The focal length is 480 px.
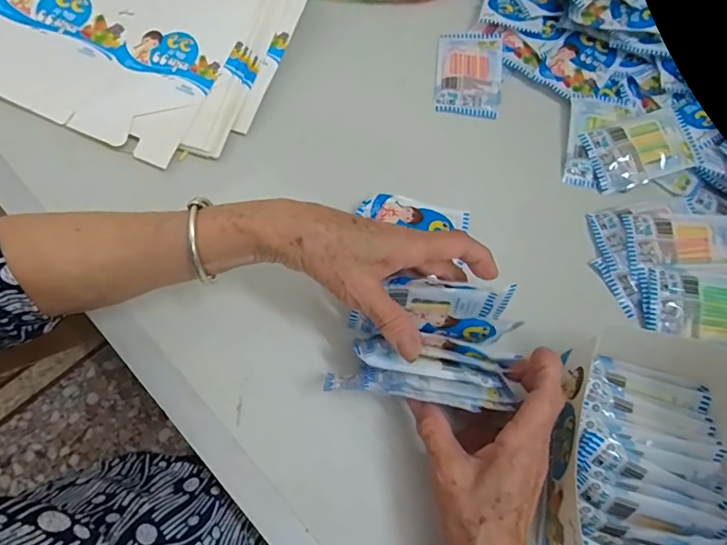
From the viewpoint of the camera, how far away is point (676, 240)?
1.375 ft

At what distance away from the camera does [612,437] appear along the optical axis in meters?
0.321

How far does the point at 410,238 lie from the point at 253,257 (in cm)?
9.9

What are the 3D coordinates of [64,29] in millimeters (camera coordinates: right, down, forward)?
(-290, -235, 463)

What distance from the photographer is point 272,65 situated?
0.463 meters

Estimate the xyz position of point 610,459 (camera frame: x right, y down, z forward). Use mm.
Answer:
(162, 123, 315)

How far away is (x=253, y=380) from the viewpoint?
36.9cm

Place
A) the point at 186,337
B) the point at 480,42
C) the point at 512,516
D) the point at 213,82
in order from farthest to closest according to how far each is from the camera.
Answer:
the point at 480,42, the point at 213,82, the point at 186,337, the point at 512,516

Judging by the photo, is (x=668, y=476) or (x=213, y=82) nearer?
(x=668, y=476)

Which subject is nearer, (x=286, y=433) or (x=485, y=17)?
(x=286, y=433)

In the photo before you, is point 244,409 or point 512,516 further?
point 244,409

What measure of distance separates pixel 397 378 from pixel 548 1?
454 mm

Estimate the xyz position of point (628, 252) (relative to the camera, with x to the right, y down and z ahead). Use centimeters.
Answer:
(23.3, -1.7, 42.2)

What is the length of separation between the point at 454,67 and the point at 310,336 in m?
0.319

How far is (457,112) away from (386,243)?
0.249 meters

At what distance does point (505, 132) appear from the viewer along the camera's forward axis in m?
0.473

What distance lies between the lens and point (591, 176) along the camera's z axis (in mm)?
458

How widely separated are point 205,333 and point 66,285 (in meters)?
0.112

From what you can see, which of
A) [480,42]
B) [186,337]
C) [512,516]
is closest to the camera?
[512,516]

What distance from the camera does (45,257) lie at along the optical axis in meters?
0.274

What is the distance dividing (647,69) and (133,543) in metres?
0.624

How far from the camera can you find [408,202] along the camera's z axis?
434mm

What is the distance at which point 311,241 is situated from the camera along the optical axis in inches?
10.93
